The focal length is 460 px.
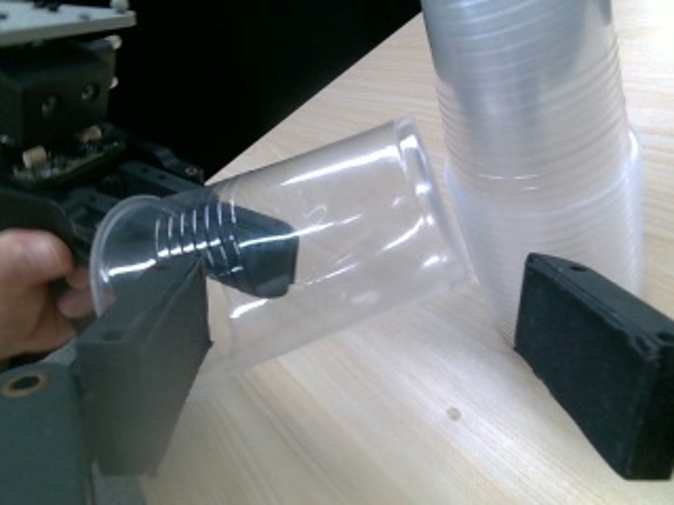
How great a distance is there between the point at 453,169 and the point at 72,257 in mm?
151

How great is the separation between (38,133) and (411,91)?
383mm

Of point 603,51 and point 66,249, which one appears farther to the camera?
point 66,249

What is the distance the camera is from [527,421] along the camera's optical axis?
0.205 m

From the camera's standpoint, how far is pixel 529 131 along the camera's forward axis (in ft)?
0.483

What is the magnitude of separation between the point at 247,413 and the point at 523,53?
23.5 cm

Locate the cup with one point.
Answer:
(350, 234)

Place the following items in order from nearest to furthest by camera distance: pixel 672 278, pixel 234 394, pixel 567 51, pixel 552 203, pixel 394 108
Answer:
pixel 567 51
pixel 552 203
pixel 672 278
pixel 234 394
pixel 394 108

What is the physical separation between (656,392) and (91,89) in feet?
0.662

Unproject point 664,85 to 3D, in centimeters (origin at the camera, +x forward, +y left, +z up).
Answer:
(32.3, -22.7, 11.6)

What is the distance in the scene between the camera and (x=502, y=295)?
0.208 m

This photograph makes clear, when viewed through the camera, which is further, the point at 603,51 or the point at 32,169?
the point at 32,169

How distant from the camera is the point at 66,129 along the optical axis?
17.8cm

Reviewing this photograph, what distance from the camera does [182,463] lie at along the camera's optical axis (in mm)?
268

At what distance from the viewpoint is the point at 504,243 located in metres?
0.180

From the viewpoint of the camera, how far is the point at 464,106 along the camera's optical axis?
0.155 m

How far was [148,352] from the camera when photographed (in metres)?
0.067

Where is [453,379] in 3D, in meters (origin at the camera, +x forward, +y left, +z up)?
(0.234, -0.059, -0.065)
